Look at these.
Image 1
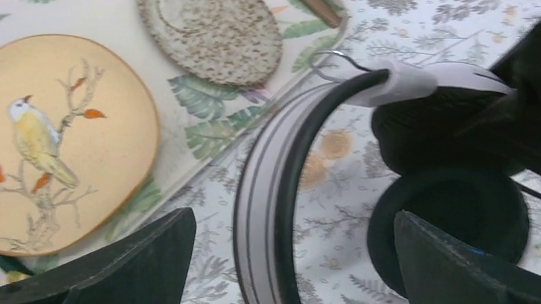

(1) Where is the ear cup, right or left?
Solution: right
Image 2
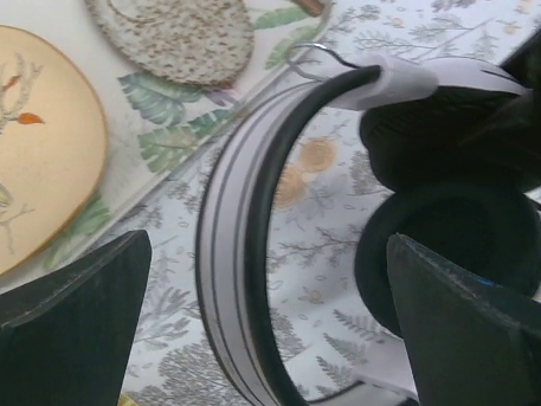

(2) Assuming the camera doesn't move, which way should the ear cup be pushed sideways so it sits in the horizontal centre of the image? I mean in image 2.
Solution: left
